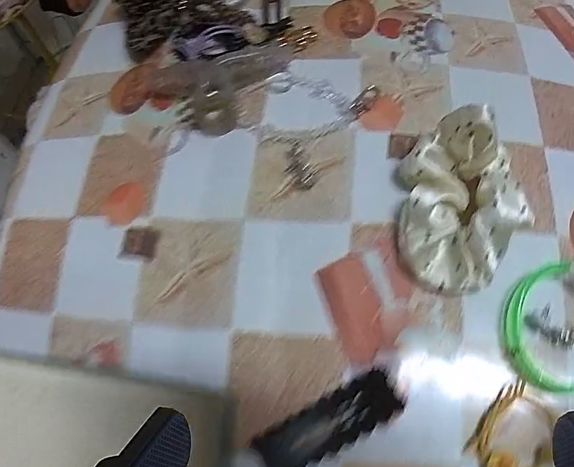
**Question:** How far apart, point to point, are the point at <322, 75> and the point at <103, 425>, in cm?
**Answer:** Just about 26.6 centimetres.

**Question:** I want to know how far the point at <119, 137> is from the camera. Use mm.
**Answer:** About 298 millimetres.

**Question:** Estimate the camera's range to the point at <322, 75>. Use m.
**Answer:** Roughly 0.294 metres from the viewpoint.

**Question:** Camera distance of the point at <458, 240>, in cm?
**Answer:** The point at <458, 240> sits about 22.1 centimetres away.

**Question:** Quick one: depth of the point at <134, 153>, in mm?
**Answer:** Maybe 290 millimetres.

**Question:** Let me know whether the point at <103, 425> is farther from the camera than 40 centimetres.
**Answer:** No.

